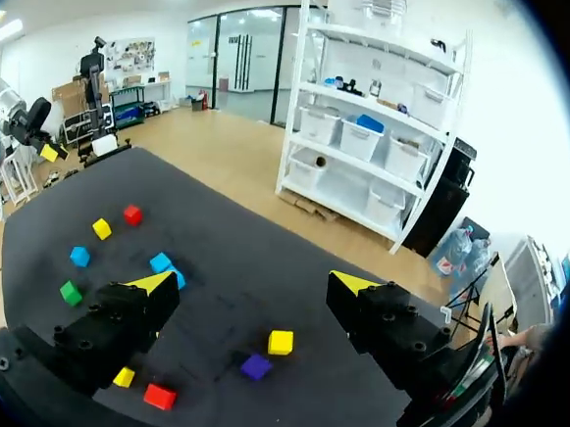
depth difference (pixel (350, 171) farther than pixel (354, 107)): 15 inches
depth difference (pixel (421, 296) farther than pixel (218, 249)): 32 inches
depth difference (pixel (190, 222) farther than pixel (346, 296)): 13 inches
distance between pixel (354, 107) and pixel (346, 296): 71 inches
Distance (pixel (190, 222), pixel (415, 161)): 53 inches
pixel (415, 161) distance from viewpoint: 45 inches
